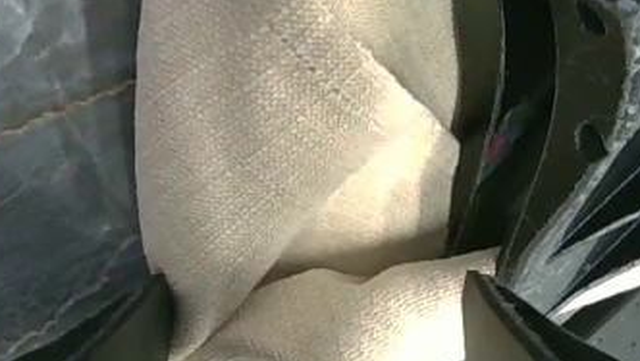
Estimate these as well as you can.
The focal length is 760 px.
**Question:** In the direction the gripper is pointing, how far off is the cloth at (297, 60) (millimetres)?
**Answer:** about 28 mm

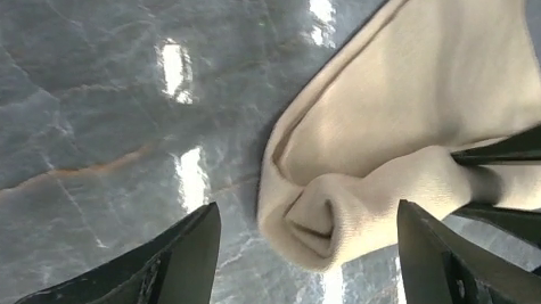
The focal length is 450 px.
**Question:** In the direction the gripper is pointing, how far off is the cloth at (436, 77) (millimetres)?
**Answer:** about 119 mm

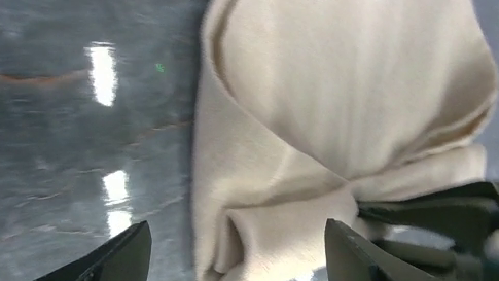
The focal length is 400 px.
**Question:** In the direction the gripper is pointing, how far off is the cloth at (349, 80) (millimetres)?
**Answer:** about 113 mm

